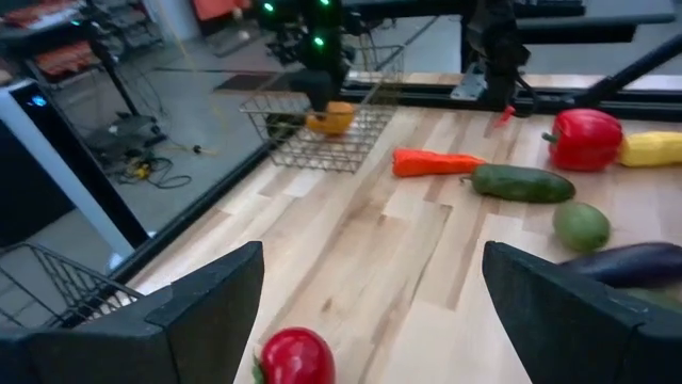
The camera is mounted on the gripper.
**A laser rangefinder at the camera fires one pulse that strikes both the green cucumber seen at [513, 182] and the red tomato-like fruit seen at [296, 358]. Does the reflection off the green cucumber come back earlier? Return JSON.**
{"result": "no"}

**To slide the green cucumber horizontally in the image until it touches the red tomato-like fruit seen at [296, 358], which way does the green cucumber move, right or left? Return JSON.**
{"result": "left"}

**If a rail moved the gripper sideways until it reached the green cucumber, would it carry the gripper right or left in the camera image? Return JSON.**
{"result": "right"}

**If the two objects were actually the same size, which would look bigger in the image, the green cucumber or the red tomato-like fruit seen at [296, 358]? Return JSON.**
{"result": "the red tomato-like fruit"}

